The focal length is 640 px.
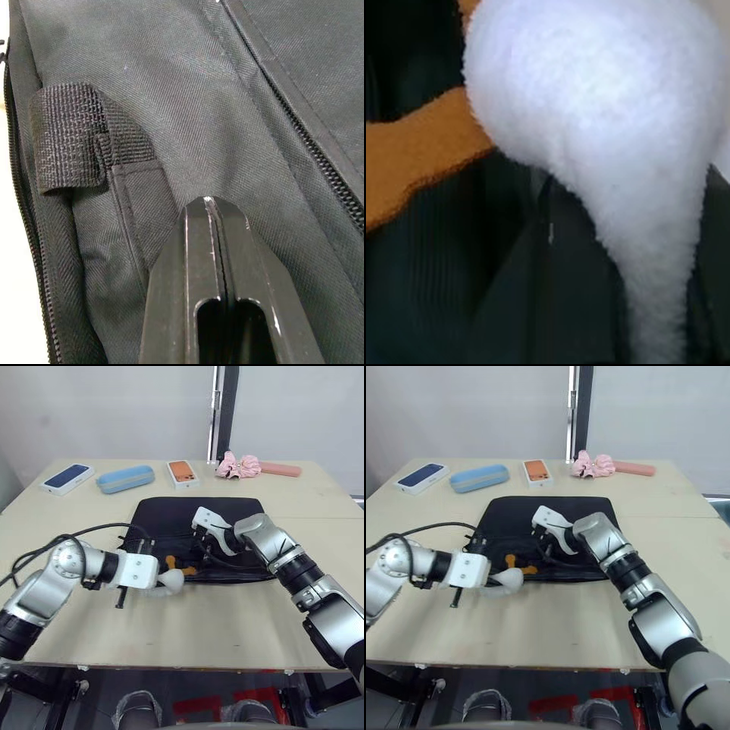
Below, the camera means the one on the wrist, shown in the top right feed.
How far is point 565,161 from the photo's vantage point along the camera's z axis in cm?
6.9

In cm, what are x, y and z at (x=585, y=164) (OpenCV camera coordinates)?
(0.4, -0.2, 6.6)

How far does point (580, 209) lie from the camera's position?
70mm

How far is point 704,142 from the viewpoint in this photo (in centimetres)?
6.8

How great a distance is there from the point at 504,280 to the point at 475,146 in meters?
0.034

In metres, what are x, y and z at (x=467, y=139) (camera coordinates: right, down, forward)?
(-0.012, -0.007, 0.098)

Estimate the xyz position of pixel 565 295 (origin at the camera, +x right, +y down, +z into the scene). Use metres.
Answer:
(0.002, 0.011, 0.063)

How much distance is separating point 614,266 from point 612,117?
0.015m

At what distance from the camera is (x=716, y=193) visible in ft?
0.236

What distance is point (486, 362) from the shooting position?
6.3 centimetres

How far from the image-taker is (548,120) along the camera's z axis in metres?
0.069

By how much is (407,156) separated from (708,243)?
0.170ft

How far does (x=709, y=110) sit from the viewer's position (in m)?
0.069

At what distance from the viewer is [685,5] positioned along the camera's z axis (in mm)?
75

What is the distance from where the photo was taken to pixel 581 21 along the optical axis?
69 millimetres
